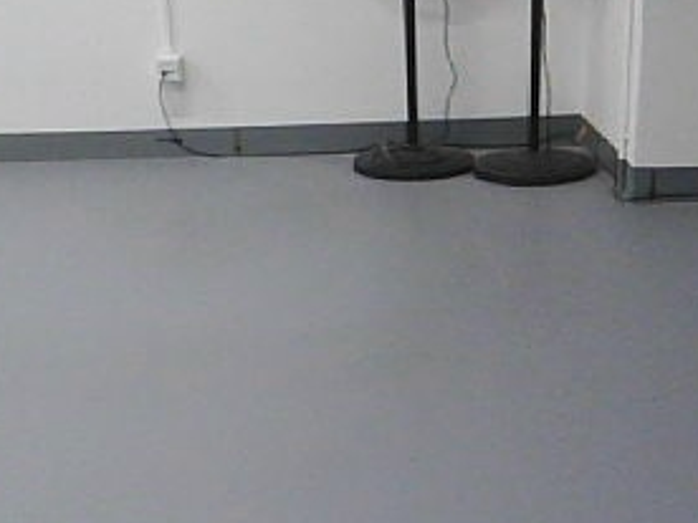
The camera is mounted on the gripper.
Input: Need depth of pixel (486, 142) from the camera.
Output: ~4.21m
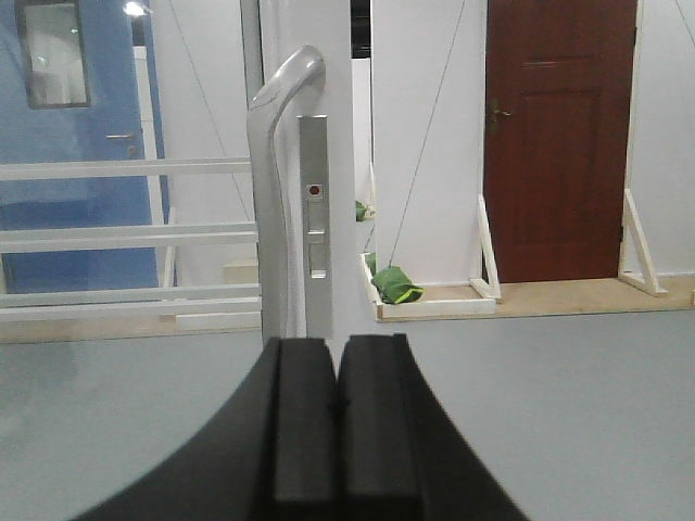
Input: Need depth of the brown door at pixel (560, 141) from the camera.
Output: ~2.80m
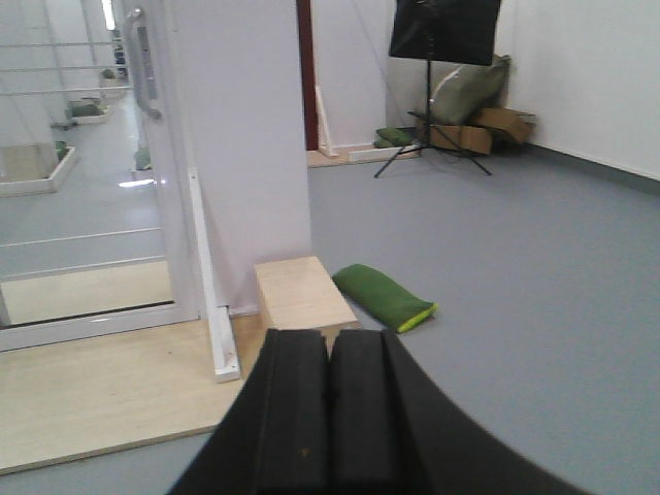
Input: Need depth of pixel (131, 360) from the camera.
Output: ~1.66m
